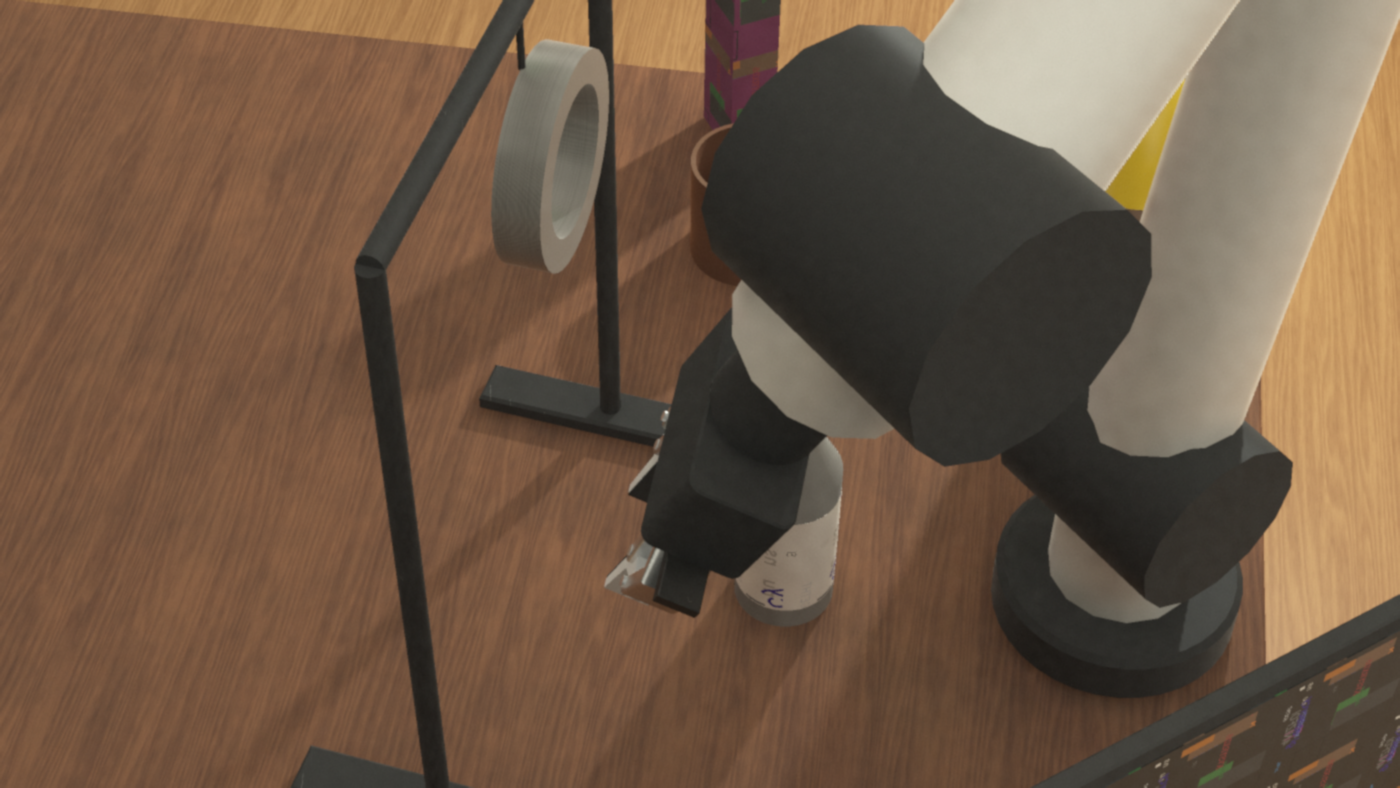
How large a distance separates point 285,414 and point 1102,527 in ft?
1.70

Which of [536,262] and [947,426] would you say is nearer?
[947,426]

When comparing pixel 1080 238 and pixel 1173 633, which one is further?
pixel 1173 633

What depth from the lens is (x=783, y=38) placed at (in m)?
2.64

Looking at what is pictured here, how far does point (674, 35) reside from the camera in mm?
2645

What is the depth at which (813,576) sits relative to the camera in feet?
4.24

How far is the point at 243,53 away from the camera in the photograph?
5.451 feet

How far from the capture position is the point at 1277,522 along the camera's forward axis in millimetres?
2167

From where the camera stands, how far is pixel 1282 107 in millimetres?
1037

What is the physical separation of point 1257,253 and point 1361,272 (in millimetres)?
1369

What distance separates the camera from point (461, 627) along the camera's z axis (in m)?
1.32

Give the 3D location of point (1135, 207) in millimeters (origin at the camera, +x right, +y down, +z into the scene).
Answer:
(250, -107, 1332)

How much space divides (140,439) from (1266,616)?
1.10 metres

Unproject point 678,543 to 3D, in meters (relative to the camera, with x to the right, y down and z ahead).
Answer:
(-0.008, 0.058, 0.898)

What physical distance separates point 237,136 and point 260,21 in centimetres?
109.7

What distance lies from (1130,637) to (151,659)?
0.55 metres

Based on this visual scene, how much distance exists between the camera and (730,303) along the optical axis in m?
1.50

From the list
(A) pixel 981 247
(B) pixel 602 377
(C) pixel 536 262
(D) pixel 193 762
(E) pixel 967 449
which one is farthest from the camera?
(B) pixel 602 377

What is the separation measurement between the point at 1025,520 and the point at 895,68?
59.3 cm

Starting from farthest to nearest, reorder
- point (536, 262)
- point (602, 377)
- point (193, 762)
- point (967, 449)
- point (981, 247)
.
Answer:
point (602, 377) > point (193, 762) > point (536, 262) > point (967, 449) > point (981, 247)

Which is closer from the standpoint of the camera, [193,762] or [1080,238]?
[1080,238]

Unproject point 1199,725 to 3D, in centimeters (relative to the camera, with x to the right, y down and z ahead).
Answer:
(16.5, 11.0, 76.7)

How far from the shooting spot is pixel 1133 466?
119.0 centimetres
